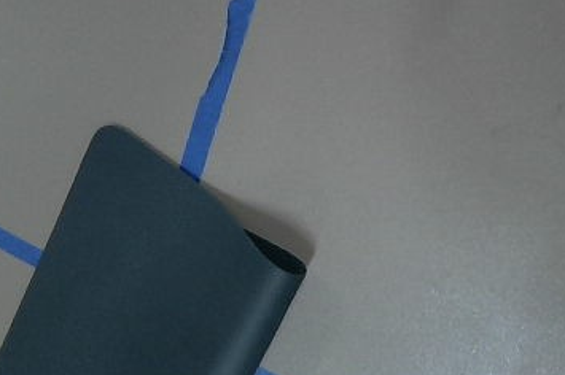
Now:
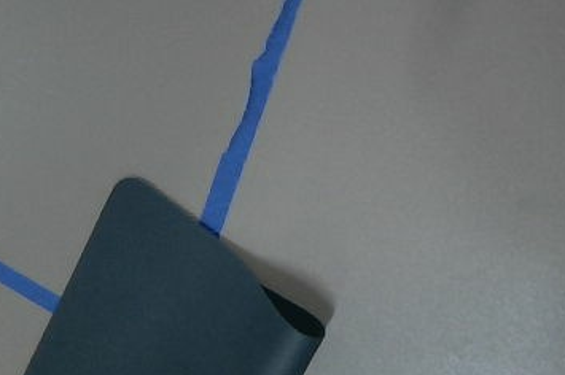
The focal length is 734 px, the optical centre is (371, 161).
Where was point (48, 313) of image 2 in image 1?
[31, 267]
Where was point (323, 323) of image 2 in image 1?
[305, 262]
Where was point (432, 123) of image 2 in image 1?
[406, 56]
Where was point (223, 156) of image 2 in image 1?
[201, 99]
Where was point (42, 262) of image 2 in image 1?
[24, 217]
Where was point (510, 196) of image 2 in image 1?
[484, 126]
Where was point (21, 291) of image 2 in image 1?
[4, 246]
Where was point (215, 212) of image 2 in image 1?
[195, 156]
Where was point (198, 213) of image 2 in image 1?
[178, 158]
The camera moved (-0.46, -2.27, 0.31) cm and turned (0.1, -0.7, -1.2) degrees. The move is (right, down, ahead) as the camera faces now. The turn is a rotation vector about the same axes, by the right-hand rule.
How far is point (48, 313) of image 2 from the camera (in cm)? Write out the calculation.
Match in image 1: (31, 267)
Lens distortion: small
Without the rotation = (31, 267) rotated by (-0.1, 0.7, 1.2) degrees = (40, 261)
Shift in y = 261 - 313 = -52 px
Pixels from centre = 261 - 161 = 100 px
Depth = (focal length * move down - pixels from centre * move ahead) / shift = (734 * (-2.27) - 100 * 0.31) / (-52) = (-1666.18 - 31) / (-52) = -1697.18 / (-52) = 32.6 cm
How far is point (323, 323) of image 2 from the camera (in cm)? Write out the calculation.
Match in image 1: (305, 262)
Lens distortion: small
Without the rotation = (305, 262) rotated by (-0.1, 0.7, 1.2) degrees = (312, 262)
Shift in y = 262 - 323 = -61 px
Pixels from centre = 262 - 161 = 101 px
Depth = (focal length * move down - pixels from centre * move ahead) / shift = (734 * (-2.27) - 101 * 0.31) / (-61) = (-1666.18 - 31.31) / (-61) = -1697.49 / (-61) = 27.8 cm
